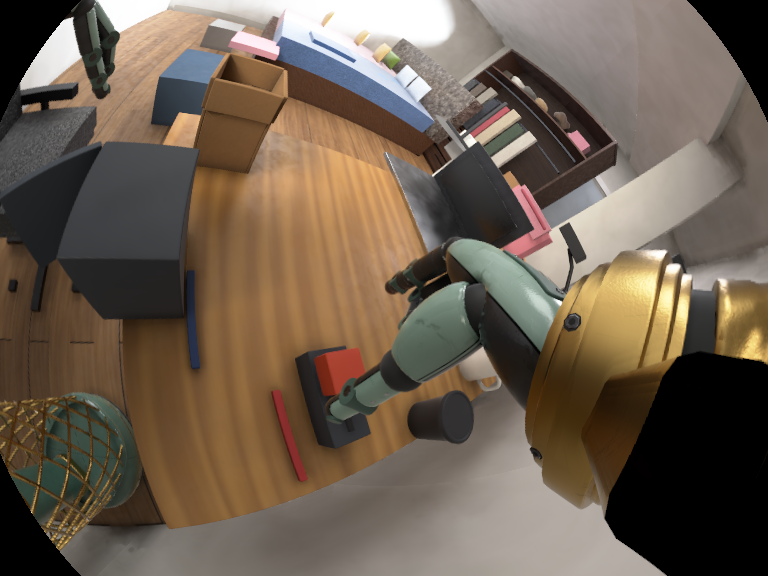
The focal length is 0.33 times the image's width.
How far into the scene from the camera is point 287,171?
0.470 metres

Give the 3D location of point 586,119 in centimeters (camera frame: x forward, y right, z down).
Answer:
(189.4, 250.9, -208.8)

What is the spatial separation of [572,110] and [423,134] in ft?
7.213

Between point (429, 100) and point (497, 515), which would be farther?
point (429, 100)

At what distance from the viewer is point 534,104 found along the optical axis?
228.8 centimetres

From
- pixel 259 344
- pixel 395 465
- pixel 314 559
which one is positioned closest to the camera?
pixel 259 344

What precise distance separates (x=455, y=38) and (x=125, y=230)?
660.5cm

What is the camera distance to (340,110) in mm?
2315

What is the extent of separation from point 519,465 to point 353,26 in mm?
6121

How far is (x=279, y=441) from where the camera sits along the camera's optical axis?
0.265 metres

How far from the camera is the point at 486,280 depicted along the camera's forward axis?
0.075 metres

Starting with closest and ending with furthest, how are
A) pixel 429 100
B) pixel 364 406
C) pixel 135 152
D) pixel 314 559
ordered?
1. pixel 364 406
2. pixel 135 152
3. pixel 314 559
4. pixel 429 100

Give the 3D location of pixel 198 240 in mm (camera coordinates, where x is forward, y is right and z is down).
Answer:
(296, -272, -70)

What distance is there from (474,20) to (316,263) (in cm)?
656.7

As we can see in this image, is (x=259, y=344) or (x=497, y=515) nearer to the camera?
(x=259, y=344)

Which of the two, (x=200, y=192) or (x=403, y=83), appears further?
(x=403, y=83)

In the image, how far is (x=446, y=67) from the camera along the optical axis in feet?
13.811

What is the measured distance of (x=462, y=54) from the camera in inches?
151.85

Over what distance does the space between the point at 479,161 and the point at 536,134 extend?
123.52 inches

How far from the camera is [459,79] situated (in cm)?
458.0

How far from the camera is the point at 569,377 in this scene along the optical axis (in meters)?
0.032

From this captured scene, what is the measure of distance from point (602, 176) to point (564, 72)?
1.949 metres

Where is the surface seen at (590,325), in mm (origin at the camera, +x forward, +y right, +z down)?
(32, 35, 6)
